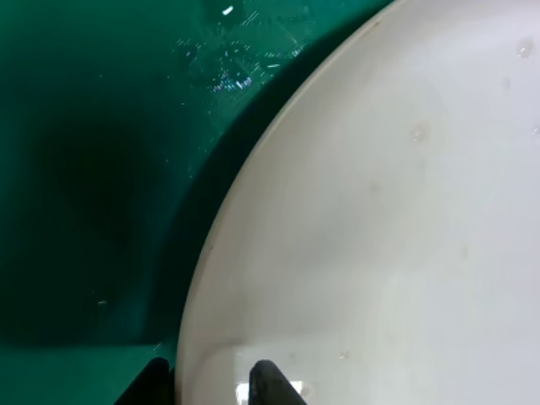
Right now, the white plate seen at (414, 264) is 5.8 centimetres from the gripper tips.
